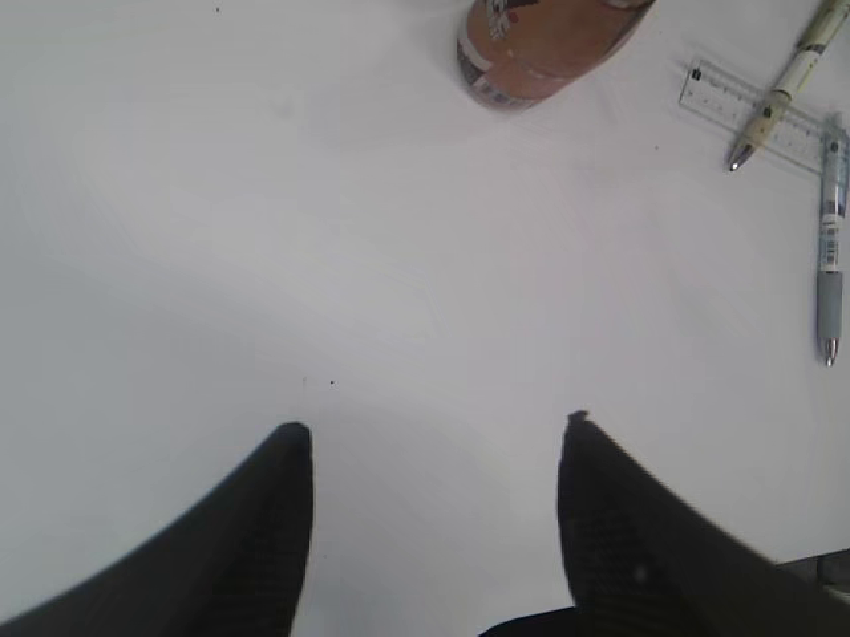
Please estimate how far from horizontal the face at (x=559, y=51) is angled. 80°.
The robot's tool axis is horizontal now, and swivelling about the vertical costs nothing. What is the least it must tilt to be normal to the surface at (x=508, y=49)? 3°.
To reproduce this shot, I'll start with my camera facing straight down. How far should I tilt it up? 16°.
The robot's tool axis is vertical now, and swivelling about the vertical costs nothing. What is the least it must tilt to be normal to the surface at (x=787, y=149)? 0°.
